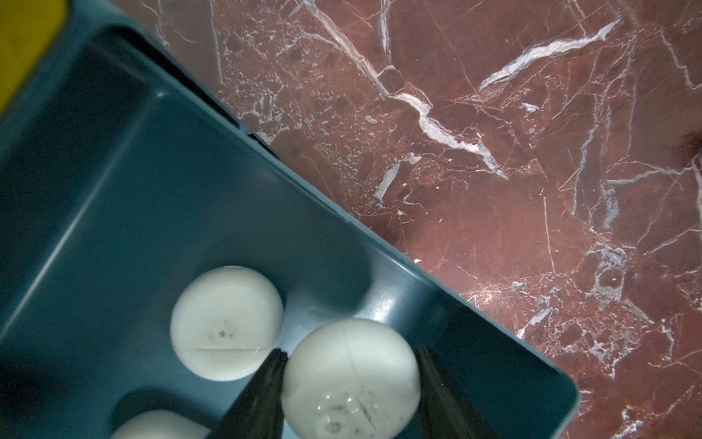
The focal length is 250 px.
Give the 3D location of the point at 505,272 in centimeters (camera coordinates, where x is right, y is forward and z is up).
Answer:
(13.1, 20.8, -4.3)

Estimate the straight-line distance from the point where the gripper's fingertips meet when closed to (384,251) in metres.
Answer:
0.055

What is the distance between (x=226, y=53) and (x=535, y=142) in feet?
0.881

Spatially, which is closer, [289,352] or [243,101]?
[289,352]

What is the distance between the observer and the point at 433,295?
0.142 metres

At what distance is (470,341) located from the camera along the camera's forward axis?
0.126m

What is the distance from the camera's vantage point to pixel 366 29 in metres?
0.205

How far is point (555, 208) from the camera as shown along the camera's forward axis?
208 millimetres

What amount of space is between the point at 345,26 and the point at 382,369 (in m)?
0.232

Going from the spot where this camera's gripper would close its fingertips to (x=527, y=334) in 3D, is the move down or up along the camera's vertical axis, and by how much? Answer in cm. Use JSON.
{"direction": "down", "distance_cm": 4.2}

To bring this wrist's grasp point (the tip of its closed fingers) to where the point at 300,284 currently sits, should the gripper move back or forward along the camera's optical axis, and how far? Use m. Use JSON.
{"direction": "forward", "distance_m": 0.036}

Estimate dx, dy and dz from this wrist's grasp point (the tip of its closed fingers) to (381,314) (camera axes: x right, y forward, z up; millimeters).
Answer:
(17, 43, 0)

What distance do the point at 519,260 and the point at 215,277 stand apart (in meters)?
0.226

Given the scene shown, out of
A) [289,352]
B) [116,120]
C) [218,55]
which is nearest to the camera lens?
[116,120]

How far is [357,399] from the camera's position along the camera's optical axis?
3.18 inches

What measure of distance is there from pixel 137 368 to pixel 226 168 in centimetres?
10.6

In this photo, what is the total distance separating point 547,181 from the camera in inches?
8.18

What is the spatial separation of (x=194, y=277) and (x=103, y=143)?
0.068 metres

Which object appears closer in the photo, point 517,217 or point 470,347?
point 470,347

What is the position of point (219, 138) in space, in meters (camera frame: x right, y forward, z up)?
(-0.065, 0.121, 0.037)

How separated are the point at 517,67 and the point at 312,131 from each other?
181 mm

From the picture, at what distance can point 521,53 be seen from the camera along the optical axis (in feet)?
0.679

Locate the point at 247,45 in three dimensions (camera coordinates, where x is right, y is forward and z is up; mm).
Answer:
(-85, 203, 134)

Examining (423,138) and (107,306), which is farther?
(423,138)

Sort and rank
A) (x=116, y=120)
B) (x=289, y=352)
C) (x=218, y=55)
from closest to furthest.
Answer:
1. (x=116, y=120)
2. (x=289, y=352)
3. (x=218, y=55)

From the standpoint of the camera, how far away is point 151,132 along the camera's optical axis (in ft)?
0.382

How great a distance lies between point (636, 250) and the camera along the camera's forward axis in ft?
0.686
